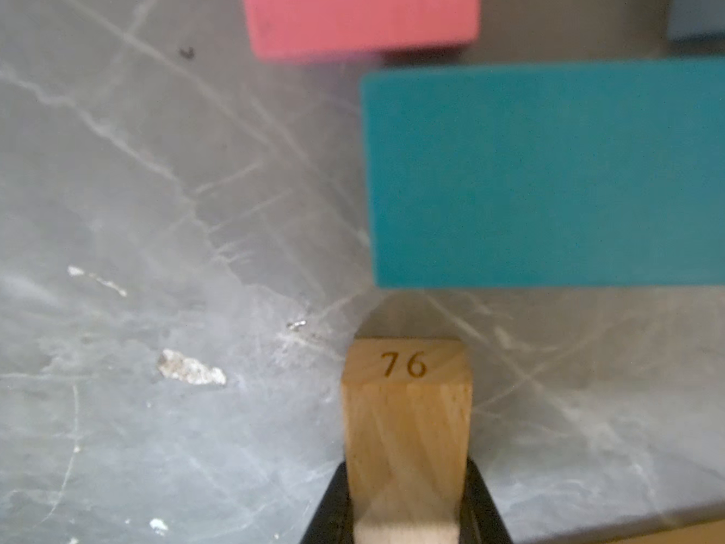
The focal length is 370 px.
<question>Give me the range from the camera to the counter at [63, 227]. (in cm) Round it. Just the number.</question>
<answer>8</answer>
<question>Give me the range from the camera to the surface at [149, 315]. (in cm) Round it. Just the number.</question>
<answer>8</answer>
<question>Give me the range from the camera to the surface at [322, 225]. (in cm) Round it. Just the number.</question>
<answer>7</answer>
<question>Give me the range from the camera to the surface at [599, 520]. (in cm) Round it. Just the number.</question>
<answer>9</answer>
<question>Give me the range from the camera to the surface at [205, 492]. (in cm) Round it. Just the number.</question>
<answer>10</answer>
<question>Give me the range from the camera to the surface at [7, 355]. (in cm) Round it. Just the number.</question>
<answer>9</answer>
